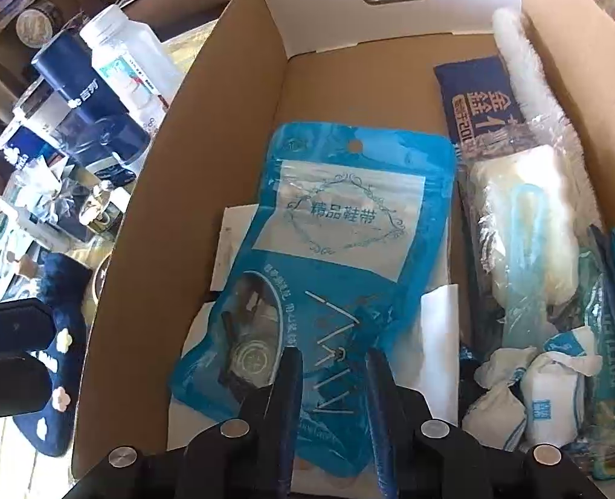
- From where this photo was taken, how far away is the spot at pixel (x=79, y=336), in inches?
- It's 10.3 inches away.
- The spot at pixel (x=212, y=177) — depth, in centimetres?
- That's 21.9 centimetres.
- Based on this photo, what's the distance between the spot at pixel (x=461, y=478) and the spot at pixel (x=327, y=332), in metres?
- 0.095 metres or so.
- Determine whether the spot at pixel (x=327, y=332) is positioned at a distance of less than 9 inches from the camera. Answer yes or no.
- yes
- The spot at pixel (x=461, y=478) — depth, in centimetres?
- The depth is 5.9 centimetres.
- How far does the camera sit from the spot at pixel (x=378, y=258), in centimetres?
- The depth is 16.4 centimetres.
